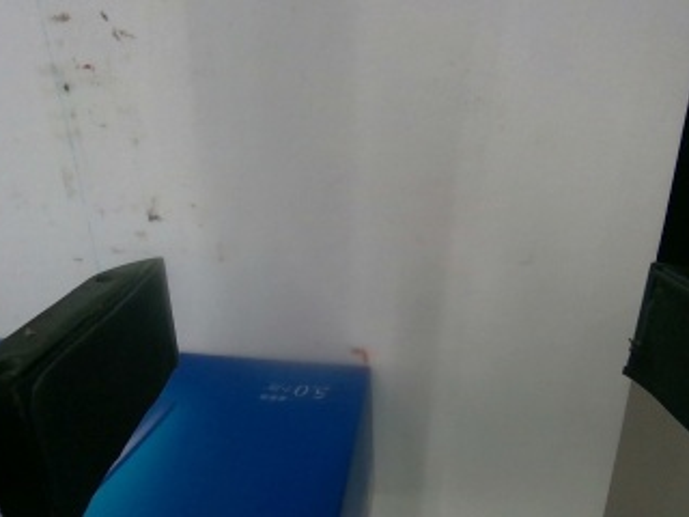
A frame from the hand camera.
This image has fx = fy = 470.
How far would I have to move to get from the blue box @ (244, 442) to pixel (519, 306) in a straight line in inches?
Answer: about 5.9 inches
Which one is closer up, pixel (136, 76) or pixel (296, 347)?
Answer: pixel (136, 76)
Camera distance of the blue box @ (244, 442) in inches?
Answer: about 8.3 inches
How much greater is the camera distance to pixel (681, 470) than to pixel (429, 324) in inches?
Answer: about 31.6 inches
What's the depth of pixel (412, 104) in this frame in inches?
Answer: about 8.5 inches
Estimate the distance between the camera and pixel (44, 70). Answer in inches.
Answer: about 9.4 inches
Taking depth into account, what's the distance between pixel (44, 70) and pixel (136, 76) in inches?
Answer: about 2.0 inches
